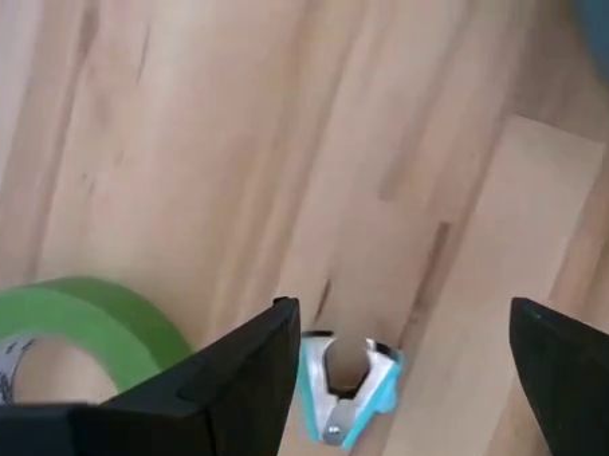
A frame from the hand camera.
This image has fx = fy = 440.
quick one: does the blue stapler remover located at (337, 415) have to move left or right to line up with the gripper?
Right
With the green tape roll located at (85, 310) as the fixed target, is the blue stapler remover located at (337, 415) moved down or up in the image?
Up
For the green tape roll located at (85, 310), the stationary target, which direction must the blue stapler remover located at (337, 415) be moved horizontally in the image?
Left
